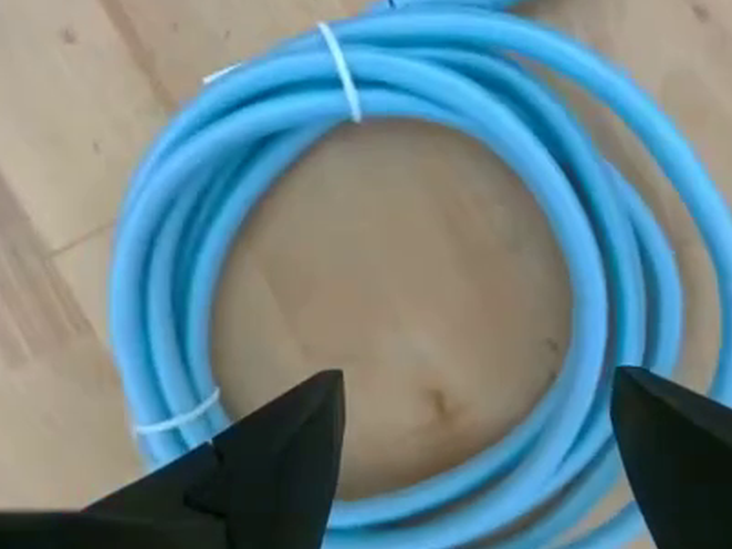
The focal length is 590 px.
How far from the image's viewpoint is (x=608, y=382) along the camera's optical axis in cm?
13.2

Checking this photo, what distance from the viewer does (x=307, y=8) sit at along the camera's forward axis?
0.450 feet

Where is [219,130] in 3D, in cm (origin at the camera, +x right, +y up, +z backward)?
(-3.1, 3.1, -13.0)

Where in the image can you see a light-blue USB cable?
[378,77]

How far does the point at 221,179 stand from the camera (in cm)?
14.1

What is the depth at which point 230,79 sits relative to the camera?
12.9cm

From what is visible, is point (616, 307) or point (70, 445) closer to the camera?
point (616, 307)

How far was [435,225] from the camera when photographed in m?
0.141

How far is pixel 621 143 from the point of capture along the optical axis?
0.430 ft

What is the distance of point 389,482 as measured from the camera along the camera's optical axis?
0.512ft

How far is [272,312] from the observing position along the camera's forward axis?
152 millimetres

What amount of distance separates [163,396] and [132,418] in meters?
0.023

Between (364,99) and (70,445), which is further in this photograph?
(70,445)

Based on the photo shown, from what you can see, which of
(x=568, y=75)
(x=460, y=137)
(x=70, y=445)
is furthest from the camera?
(x=70, y=445)

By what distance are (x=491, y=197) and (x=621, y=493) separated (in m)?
0.084

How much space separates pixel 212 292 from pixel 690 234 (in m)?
0.116

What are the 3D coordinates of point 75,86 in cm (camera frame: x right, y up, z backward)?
(-6.9, 4.5, -14.9)

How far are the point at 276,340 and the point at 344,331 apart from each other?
18mm
